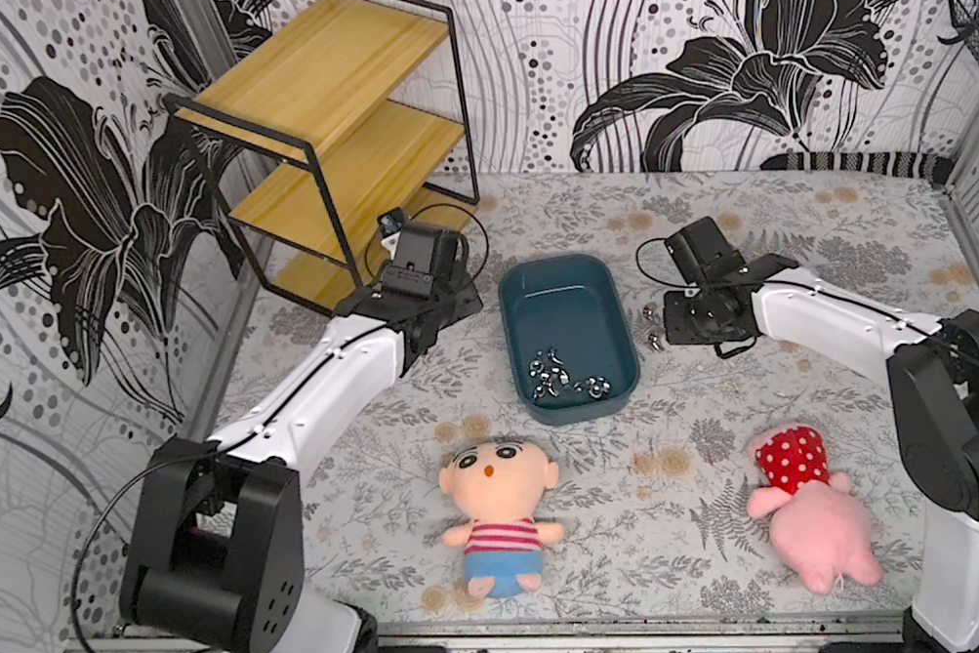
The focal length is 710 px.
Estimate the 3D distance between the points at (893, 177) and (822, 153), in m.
0.130
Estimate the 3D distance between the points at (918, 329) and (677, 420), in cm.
45.5
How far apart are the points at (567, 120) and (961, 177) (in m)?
0.697
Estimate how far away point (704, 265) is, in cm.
78.3
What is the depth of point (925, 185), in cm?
122.2
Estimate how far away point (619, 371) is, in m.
0.988
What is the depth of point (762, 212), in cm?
118.6
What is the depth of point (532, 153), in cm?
124.6
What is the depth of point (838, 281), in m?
1.095
